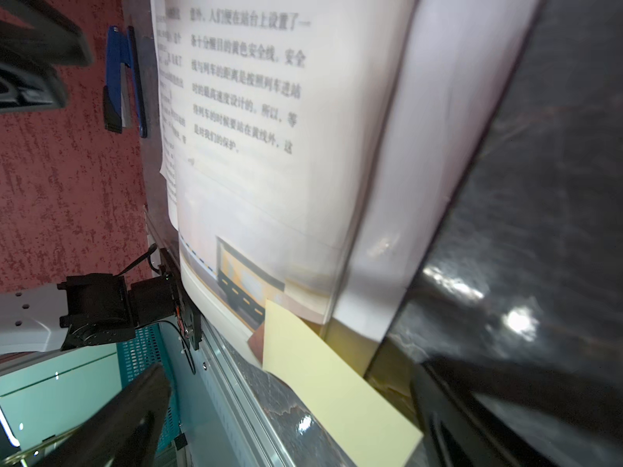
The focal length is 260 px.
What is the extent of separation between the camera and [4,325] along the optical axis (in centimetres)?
25.1

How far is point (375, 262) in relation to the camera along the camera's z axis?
104mm

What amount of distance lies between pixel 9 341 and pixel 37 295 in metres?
0.055

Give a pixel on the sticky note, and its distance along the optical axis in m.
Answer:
[331, 395], 0.133 m

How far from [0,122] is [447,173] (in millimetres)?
712

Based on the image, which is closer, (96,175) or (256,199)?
(256,199)

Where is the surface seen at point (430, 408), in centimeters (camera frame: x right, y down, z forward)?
(3.8, 5.3, 9.0)

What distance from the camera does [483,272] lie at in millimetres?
82

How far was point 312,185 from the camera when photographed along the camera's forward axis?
0.100m

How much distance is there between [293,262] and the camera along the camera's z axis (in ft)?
0.400

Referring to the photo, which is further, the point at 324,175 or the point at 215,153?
the point at 215,153

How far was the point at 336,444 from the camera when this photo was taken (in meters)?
0.153

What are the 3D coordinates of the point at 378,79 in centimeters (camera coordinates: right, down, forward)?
(1.9, -4.2, 7.8)

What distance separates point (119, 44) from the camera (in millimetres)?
382

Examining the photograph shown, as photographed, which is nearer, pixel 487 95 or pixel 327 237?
pixel 487 95

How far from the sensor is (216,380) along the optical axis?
32.8 centimetres

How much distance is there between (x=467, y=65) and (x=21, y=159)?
718mm
